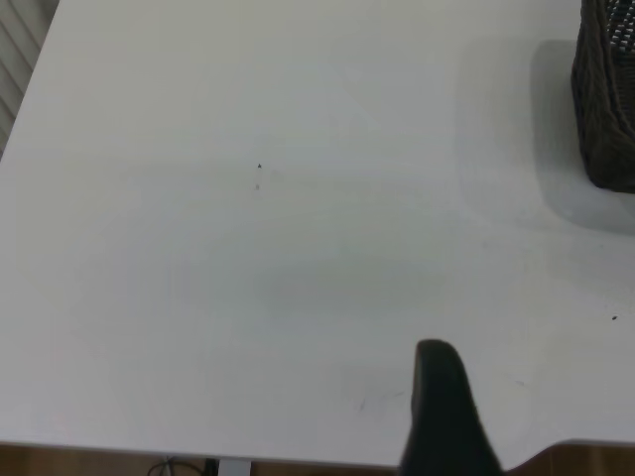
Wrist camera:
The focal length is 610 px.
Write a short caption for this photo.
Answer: Mostly empty white tabletop
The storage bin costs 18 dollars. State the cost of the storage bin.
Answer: The storage bin costs 18 dollars.
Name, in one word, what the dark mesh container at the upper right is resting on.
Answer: Table
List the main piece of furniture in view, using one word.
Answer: Table
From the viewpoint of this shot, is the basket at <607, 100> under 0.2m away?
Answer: no
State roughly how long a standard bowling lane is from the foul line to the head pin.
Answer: A standard bowling lane is about 60 feet (18.3 metres) from the foul line to the head pin.
